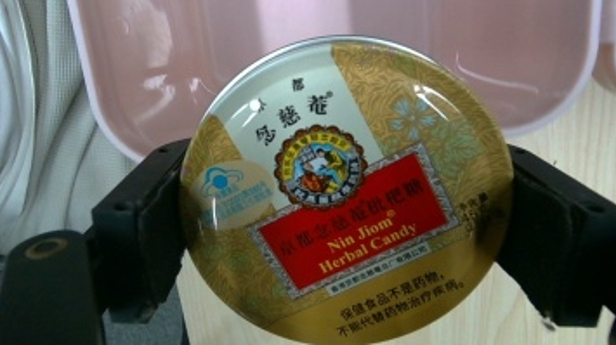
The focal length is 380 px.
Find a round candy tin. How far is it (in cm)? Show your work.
Location: (346, 177)
Endpoints: (183, 189), (511, 189)
Span in pixels = 511 - 183 = 328 px
Actual span ≈ 6.3 cm
Depth = focal length × actual span / span in pixels = 380 × 6.3 / 328 = 7.3 cm
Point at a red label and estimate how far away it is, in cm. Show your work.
Location: (321, 241)
Endpoints: (279, 261), (431, 187)
Span in pixels = √((431 - 279)² + (261 - 187)²) = 169 px
Actual span ≈ 3.2 cm
Depth = focal length × actual span / span in pixels = 380 × 3.2 / 169 = 7.2 cm
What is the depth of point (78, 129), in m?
0.323
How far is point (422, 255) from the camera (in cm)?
7.2
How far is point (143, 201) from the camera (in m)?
0.064
